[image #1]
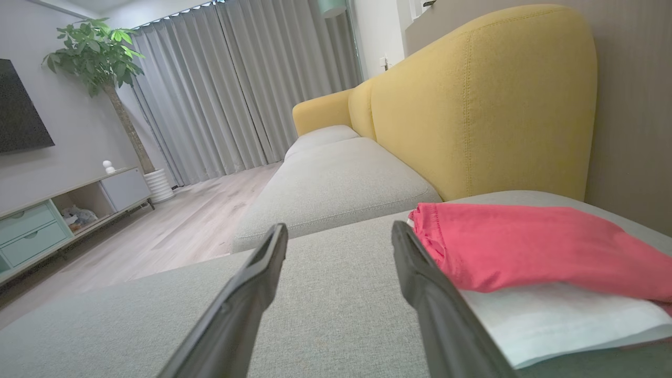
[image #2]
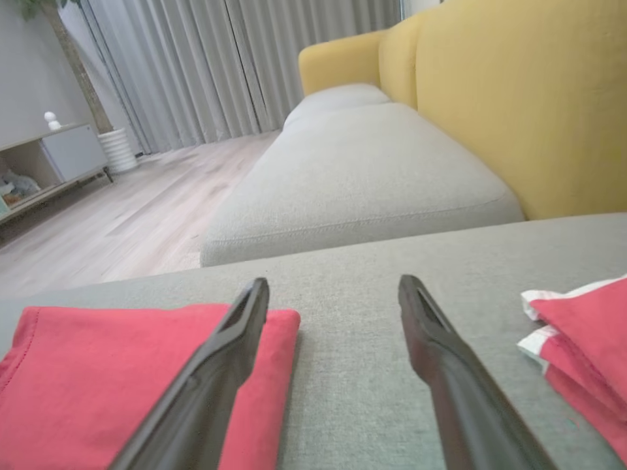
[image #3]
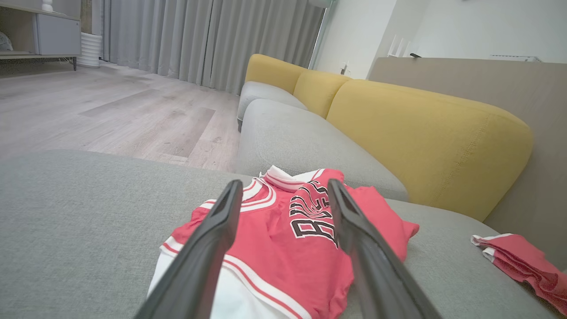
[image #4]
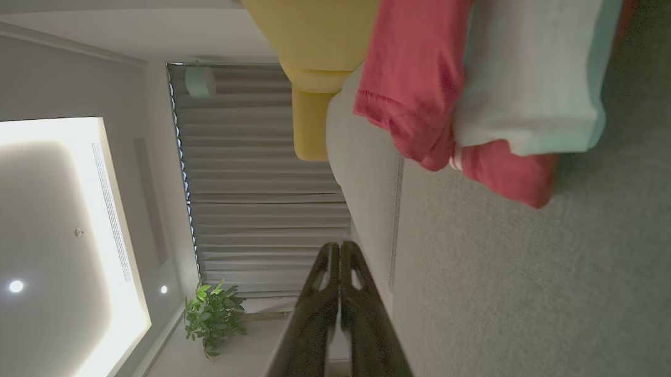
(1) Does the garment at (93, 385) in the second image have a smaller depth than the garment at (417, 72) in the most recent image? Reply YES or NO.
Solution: NO
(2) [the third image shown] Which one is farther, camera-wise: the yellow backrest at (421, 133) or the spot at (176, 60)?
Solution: The spot at (176, 60)
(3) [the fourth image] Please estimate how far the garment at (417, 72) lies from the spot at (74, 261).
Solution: 3.09 metres
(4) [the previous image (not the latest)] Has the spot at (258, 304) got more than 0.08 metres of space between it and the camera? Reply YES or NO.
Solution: YES
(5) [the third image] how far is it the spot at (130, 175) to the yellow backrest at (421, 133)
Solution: 0.90 metres
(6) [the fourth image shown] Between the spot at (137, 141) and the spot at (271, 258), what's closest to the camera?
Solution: The spot at (137, 141)
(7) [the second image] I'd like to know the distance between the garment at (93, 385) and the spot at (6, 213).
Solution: 2.41 metres
